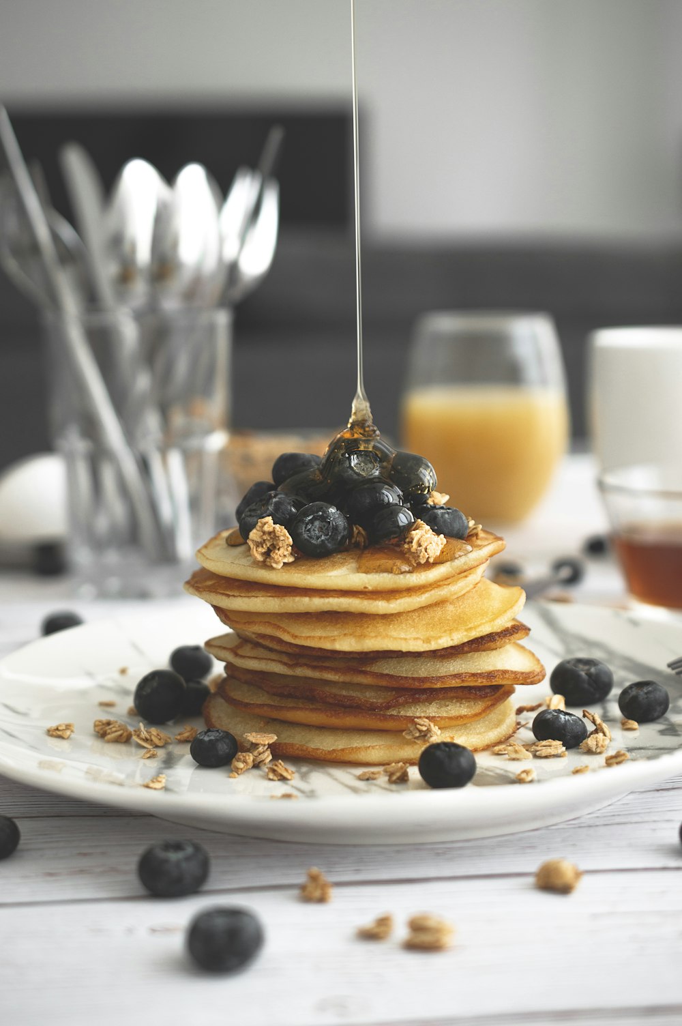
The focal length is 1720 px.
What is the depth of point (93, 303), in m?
0.774
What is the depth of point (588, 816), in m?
0.471
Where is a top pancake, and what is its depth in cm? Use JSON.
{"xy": [351, 564], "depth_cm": 49.1}
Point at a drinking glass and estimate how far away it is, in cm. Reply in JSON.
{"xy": [158, 438], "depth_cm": 78.3}
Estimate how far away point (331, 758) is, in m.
0.481
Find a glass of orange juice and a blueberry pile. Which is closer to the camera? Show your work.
Glass of orange juice: pixel (488, 407), depth ~ 87.3 cm
Blueberry pile: pixel (348, 496), depth ~ 50.8 cm
Compare the depths: 50.8 < 87.3
Answer: blueberry pile
